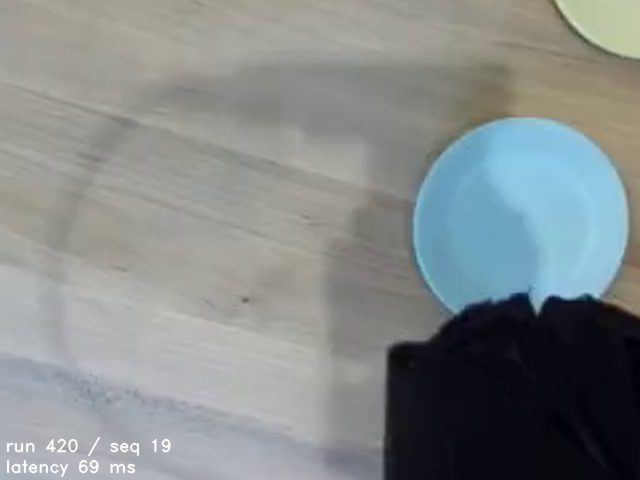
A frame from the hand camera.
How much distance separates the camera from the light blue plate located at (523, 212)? Approx. 0.383 m
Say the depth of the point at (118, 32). Approx. 0.383 m
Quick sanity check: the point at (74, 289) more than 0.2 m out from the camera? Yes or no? Yes
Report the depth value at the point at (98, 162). Approx. 0.391 m
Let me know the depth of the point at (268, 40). Approx. 0.381 m
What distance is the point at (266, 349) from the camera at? Approx. 0.399 m
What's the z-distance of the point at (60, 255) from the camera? Approx. 0.397 m
